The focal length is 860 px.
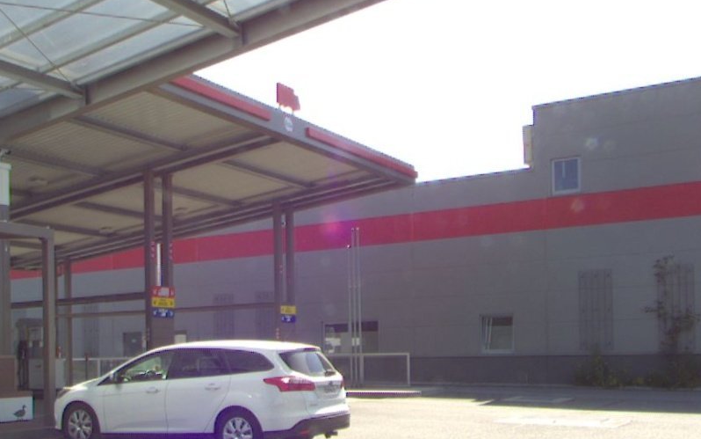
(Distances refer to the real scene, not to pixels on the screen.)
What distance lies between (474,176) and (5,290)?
65.1 feet

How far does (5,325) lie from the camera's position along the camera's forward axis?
14.5 metres

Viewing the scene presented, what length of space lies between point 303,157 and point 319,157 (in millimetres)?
472

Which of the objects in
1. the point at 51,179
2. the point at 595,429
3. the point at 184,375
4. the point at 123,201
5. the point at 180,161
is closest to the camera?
the point at 184,375

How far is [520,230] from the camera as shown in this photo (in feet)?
99.8

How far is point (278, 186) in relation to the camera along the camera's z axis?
2648cm

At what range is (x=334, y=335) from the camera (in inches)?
1319

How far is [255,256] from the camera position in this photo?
3545 cm

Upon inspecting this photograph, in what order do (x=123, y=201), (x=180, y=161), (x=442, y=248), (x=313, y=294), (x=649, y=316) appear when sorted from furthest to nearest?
(x=313, y=294)
(x=442, y=248)
(x=649, y=316)
(x=123, y=201)
(x=180, y=161)

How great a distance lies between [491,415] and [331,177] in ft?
33.3

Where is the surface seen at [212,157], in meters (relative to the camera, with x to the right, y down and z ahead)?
(-3.50, -1.49, 21.71)

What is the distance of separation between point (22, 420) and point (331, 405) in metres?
6.17

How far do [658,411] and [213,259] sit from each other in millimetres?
20993

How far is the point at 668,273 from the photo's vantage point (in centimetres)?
2806

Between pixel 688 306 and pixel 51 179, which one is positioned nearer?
pixel 51 179

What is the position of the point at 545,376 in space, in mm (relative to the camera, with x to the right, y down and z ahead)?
(6436, 5049, 29322)

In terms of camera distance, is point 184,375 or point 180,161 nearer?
point 184,375

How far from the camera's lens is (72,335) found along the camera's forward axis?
1250 inches

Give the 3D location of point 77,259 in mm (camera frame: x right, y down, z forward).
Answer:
(-10575, 1461, 32635)

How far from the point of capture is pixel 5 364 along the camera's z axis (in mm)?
14368

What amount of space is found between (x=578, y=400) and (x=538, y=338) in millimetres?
6753

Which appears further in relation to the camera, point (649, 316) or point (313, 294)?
point (313, 294)

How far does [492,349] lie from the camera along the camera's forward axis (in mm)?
30473
